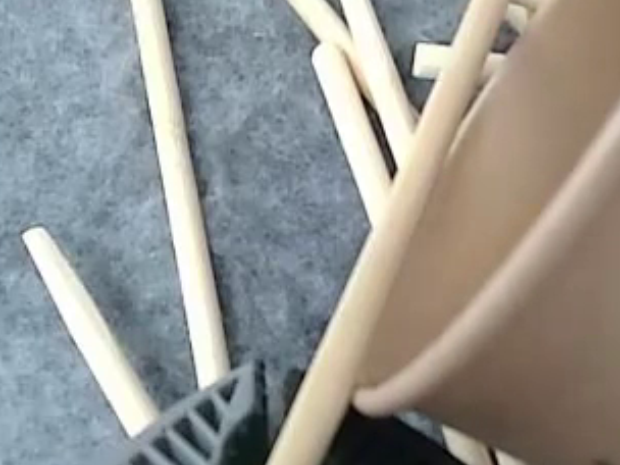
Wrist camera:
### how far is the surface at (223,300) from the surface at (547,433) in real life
8.0 cm.

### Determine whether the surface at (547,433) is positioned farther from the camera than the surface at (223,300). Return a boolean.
False

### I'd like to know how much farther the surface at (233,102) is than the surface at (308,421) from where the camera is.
7.0 cm.

